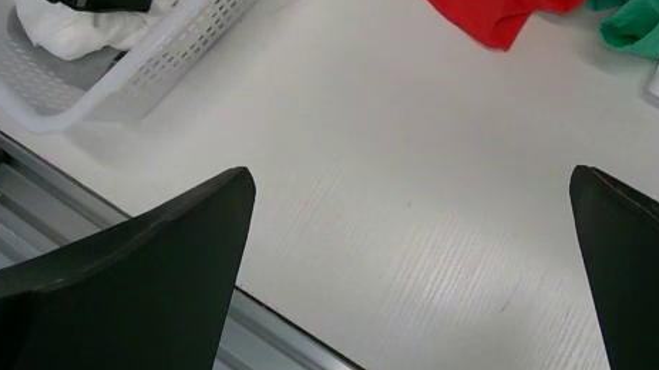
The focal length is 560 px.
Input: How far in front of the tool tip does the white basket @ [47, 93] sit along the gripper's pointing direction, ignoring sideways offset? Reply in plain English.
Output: The white basket @ [47, 93] lies ahead of the gripper tips, along the gripper axis, by 22.1 cm.
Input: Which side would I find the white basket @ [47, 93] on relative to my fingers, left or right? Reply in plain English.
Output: Relative to the gripper, the white basket @ [47, 93] is on the left.
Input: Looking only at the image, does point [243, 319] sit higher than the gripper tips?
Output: No.
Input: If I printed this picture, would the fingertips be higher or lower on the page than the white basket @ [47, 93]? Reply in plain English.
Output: In the picture, the fingertips appear lower than the white basket @ [47, 93].
